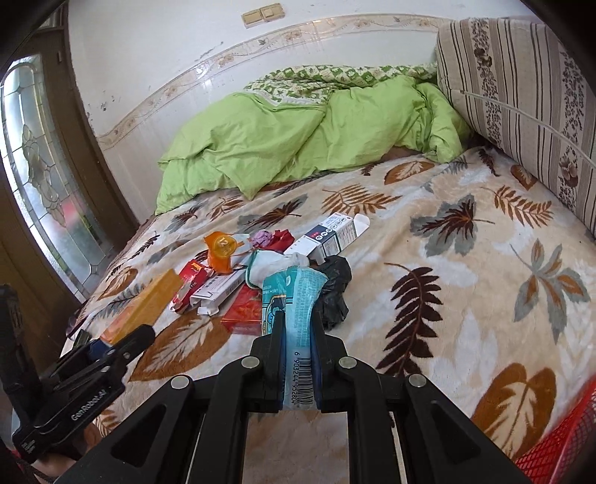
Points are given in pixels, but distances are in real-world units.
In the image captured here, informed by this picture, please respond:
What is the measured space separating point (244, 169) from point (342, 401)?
617 mm

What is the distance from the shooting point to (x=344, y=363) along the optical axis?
7.2 cm

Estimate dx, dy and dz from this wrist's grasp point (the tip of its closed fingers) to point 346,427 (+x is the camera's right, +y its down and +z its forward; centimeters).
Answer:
(4.0, 9.8, 1.1)

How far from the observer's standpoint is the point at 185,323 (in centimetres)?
29.0

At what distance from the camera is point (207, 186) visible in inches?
25.47

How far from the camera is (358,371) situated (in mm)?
69

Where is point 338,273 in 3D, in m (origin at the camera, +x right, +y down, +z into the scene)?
(0.046, 0.017, 0.236)

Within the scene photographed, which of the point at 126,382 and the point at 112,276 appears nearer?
the point at 126,382

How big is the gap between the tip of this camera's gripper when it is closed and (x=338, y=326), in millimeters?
108

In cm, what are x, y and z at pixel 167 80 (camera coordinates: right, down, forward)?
(-59.0, -82.3, 70.0)

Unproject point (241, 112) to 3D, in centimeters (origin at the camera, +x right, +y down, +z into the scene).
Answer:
(-16.2, -44.7, 59.0)

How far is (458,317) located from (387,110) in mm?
566

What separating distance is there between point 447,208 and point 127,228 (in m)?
1.354

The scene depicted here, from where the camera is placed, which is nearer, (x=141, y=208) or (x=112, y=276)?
(x=112, y=276)

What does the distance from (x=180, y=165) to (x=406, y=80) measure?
2.646ft

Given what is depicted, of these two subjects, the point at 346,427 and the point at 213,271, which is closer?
the point at 346,427

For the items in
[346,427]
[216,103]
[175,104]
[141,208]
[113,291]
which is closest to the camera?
[346,427]

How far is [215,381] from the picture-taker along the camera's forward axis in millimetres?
64

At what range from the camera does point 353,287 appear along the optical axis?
25.8 cm

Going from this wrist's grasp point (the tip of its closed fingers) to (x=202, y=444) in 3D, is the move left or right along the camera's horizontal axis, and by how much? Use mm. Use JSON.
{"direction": "left", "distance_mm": 24}

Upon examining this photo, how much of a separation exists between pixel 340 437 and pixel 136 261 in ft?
2.121

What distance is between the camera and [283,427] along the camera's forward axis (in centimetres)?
15.4

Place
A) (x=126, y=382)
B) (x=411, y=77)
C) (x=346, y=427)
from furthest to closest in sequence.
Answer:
1. (x=411, y=77)
2. (x=126, y=382)
3. (x=346, y=427)

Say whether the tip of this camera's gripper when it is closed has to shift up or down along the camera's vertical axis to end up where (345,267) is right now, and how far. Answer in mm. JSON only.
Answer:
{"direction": "up", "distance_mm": 26}

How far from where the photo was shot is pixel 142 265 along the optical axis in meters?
0.482

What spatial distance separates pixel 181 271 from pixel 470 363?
392 millimetres

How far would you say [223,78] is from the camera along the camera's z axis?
723 mm
